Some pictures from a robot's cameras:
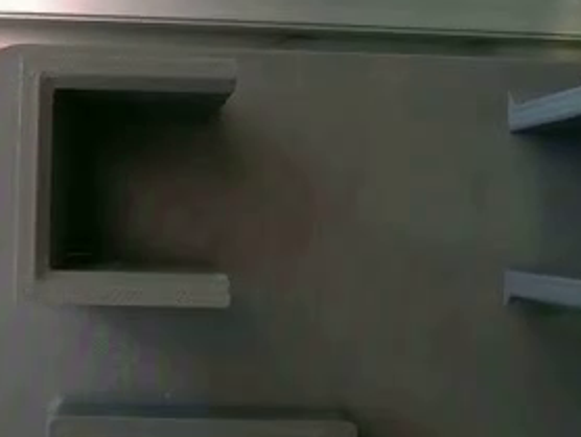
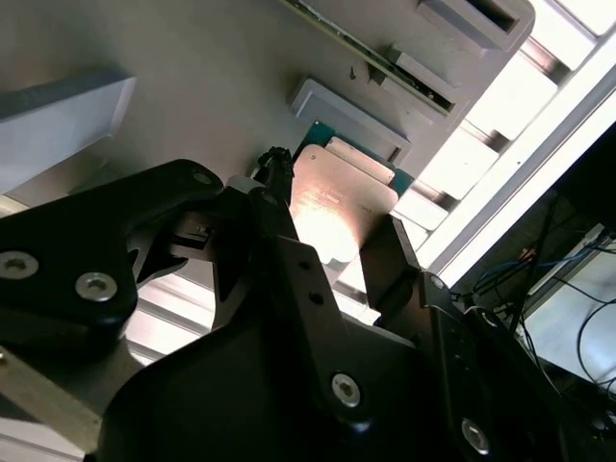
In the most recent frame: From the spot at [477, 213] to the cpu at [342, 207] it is 4.1 inches.
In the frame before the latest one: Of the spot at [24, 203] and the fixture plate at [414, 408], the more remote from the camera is the fixture plate at [414, 408].
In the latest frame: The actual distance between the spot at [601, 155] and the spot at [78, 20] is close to 45.8 inches.
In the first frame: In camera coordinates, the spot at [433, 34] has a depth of 7.1 inches.
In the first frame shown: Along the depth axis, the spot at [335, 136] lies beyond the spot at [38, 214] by 1.9 inches.
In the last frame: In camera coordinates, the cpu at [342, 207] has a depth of 6.0 inches.
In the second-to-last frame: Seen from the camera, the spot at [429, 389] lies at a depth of 6.9 inches.
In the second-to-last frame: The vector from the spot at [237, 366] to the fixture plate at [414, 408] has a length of 1.5 inches.
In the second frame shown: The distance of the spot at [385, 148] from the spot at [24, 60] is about 6.7 inches.
